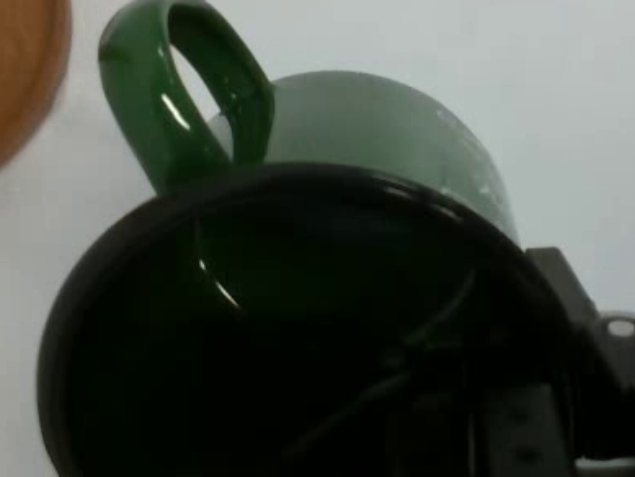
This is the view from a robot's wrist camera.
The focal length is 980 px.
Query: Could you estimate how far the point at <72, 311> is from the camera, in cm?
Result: 15.2 cm from the camera.
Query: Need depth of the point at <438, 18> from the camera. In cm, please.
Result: About 34.9 cm.
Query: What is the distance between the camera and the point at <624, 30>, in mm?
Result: Close to 345 mm.
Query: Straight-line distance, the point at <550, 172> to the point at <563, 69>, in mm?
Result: Roughly 38 mm.
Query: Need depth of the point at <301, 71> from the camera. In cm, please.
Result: 34.8 cm from the camera.
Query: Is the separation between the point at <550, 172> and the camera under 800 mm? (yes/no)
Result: yes
